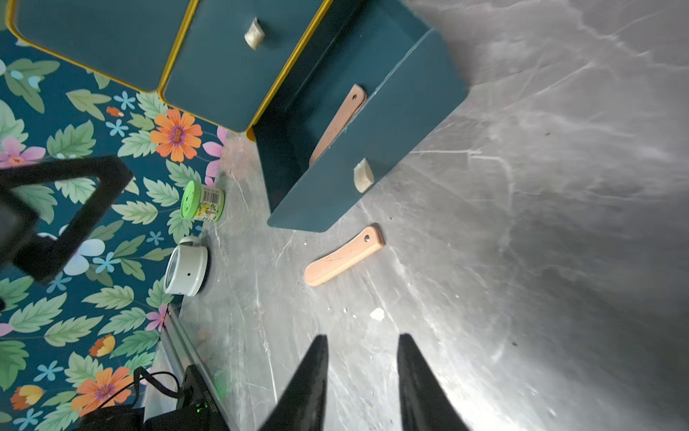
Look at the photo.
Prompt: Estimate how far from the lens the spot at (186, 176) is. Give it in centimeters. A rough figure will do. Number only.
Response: 55

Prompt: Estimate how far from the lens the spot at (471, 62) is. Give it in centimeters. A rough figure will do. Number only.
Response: 19

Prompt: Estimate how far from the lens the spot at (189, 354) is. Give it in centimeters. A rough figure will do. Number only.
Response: 43

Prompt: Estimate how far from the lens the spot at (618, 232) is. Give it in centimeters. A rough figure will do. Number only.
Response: 12

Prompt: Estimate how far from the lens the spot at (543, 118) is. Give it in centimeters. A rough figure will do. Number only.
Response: 15

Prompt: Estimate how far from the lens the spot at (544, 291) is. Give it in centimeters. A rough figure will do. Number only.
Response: 13

